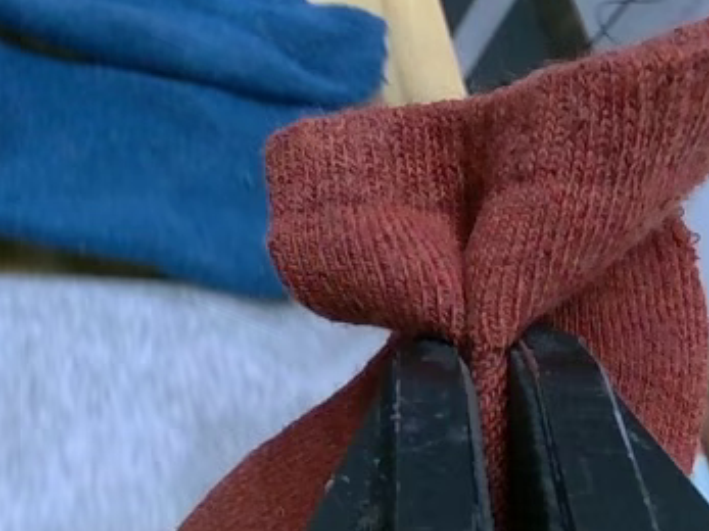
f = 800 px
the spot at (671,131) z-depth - 8.8 centimeters
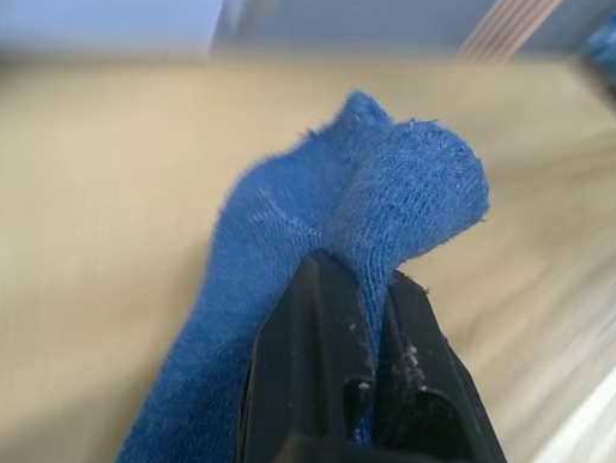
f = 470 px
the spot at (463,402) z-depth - 6.1 centimeters
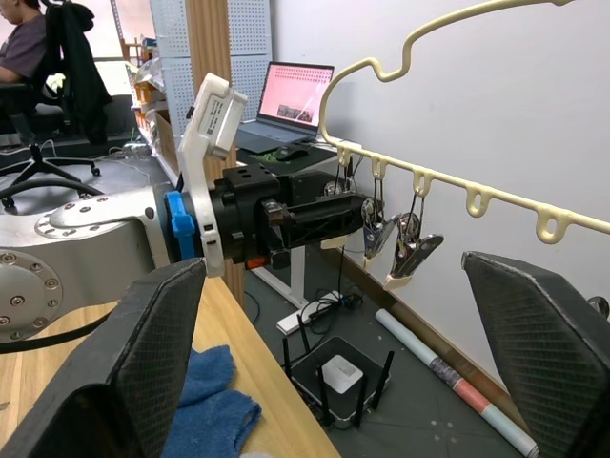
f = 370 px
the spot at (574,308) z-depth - 6.8 centimeters
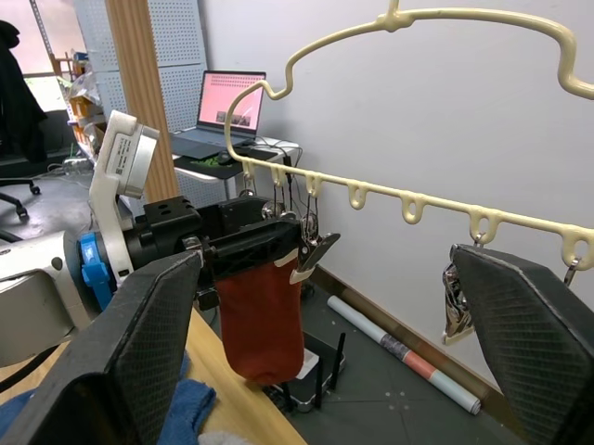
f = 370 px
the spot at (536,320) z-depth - 6.9 centimeters
